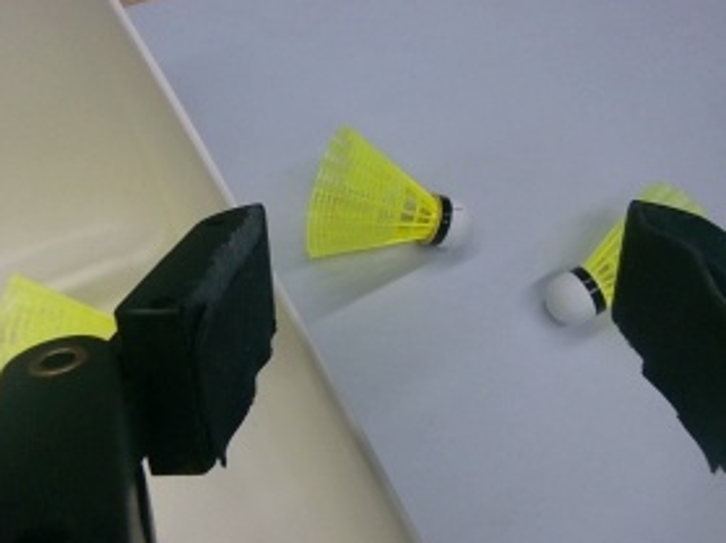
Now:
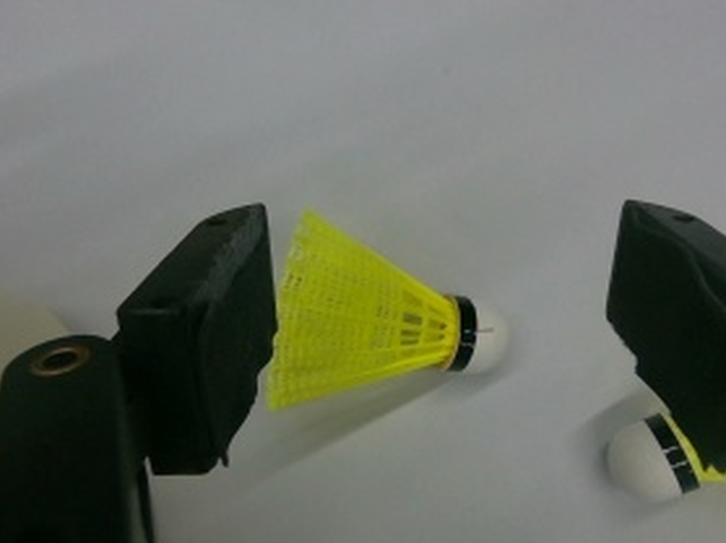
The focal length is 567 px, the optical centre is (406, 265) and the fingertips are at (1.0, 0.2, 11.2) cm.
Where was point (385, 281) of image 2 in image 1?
[393, 179]
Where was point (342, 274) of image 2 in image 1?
[363, 171]
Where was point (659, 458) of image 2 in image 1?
[580, 285]
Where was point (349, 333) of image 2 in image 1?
[366, 212]
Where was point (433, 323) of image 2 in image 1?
[422, 210]
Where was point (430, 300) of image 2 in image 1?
[422, 195]
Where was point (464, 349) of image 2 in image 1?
[443, 226]
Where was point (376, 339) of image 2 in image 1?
[383, 218]
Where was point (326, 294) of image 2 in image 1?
[352, 184]
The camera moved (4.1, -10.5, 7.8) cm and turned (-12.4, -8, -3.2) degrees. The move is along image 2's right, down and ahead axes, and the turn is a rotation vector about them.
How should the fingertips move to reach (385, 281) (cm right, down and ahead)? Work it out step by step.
Match in image 1: (393, 179)
Lens distortion: small
With the camera's turn undone = (393, 179) rotated by (12.4, 8, 3.2) degrees = (483, 47)
Disparity in y = 47 − 281 = -234 px
Pixels from centre = 47 − 265 = -218 px
Depth = (focal length × move down − pixels from centre × move ahead) / disparity = (567 × (-10.5) − (-218) × 7.8) / (-234) = (-5953.5 − (-1700.4)) / (-234) = -4253.1 / (-234) = 18.2 cm
Right of the camera = (x − centre x) × depth / focal length = (385 − 406) × 18.2 / 567 = -0.7 cm
Down from the camera = (y − centre y) × depth / focal length = (281 − 265) × 18.2 / 567 = 0.5 cm
From the fingertips = (right, down, depth) − fingertips = (-0.7, 0.5, 18.2) − (1.0, 0.2, 11.2) = (-1.7, 0.3, 7.0) cm
Between the fingers? no
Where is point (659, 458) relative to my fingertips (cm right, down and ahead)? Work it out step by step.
Match in image 1: (580, 285)
Lens distortion: small
With the camera's turn undone = (580, 285) rotated by (12.4, 8, 3.2) degrees = (677, 171)
Disparity in y = 171 − 458 = -287 px
Pixels from centre = 171 − 265 = -94 px
Depth = (focal length × move down − pixels from centre × move ahead) / disparity = (567 × (-10.5) − (-94) × 7.8) / (-287) = (-5953.5 − (-733.2)) / (-287) = -5220.3 / (-287) = 18.2 cm
Right of the camera = (x − centre x) × depth / focal length = (659 − 406) × 18.2 / 567 = 8.1 cm
Down from the camera = (y − centre y) × depth / focal length = (458 − 265) × 18.2 / 567 = 6.2 cm
From the fingertips = (right, down, depth) − fingertips = (8.1, 6.2, 18.2) − (1.0, 0.2, 11.2) = (7.1, 6.0, 7.0) cm
Between the fingers? no
